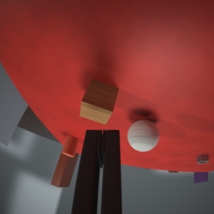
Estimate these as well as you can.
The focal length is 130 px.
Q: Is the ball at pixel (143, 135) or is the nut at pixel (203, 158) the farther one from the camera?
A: nut
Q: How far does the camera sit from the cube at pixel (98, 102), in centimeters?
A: 11.5
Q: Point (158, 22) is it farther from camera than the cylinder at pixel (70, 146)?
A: no
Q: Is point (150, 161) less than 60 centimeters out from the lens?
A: yes
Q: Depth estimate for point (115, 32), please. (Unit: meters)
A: 0.081
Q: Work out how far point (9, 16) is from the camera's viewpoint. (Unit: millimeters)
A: 75
